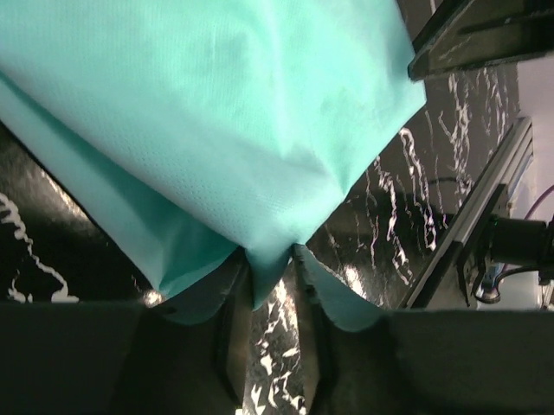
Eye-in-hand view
<question>From fingertips to the teal cloth at (209, 127), what's the distance?</question>
<answer>About 6.2 cm</answer>
